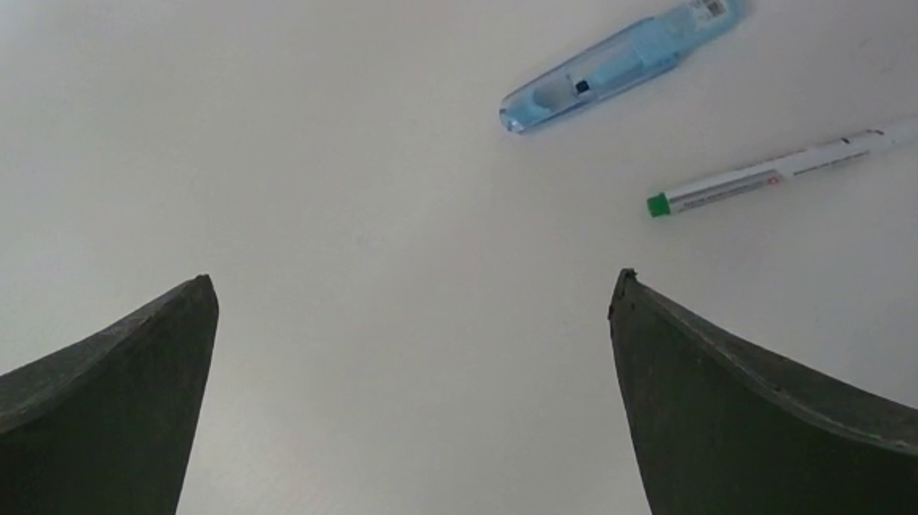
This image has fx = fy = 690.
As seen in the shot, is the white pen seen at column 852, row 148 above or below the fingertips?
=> above
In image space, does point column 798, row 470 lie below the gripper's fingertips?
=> yes
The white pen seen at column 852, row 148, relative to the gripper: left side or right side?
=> right
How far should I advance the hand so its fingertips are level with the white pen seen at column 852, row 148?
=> 11.6 cm
